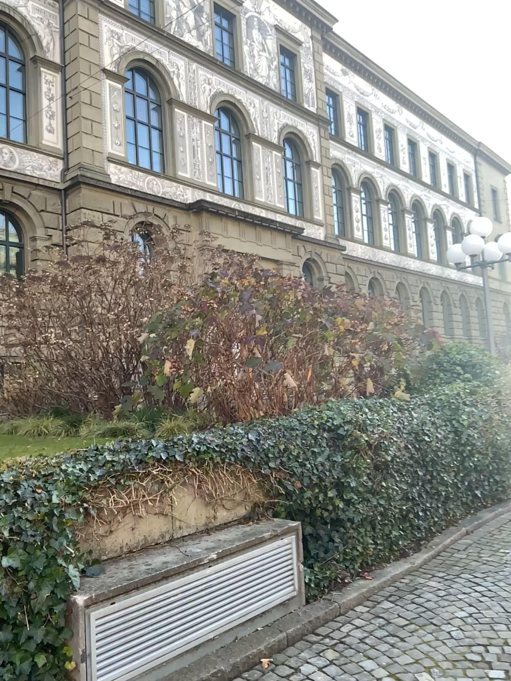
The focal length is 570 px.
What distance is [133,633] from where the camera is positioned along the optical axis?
285cm

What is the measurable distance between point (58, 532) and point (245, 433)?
5.56ft

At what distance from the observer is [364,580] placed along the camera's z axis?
4.25 m

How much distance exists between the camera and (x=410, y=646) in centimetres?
329

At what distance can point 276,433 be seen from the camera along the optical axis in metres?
4.32

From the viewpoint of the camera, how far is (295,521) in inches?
165

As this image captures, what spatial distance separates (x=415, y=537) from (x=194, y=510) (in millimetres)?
2242

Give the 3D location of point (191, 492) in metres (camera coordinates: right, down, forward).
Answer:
(-0.41, 1.04, 3.72)

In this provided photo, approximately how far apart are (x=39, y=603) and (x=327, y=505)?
239 centimetres

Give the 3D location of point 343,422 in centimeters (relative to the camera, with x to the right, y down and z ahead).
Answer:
(76, 77, 484)

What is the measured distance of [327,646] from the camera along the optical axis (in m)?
3.32

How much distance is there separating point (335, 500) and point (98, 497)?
1974 mm

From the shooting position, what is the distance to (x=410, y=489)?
496cm

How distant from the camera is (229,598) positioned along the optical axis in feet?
11.1

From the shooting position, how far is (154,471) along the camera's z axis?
11.4 feet

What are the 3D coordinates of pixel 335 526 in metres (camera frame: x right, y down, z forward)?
(0.64, 1.53, 4.47)
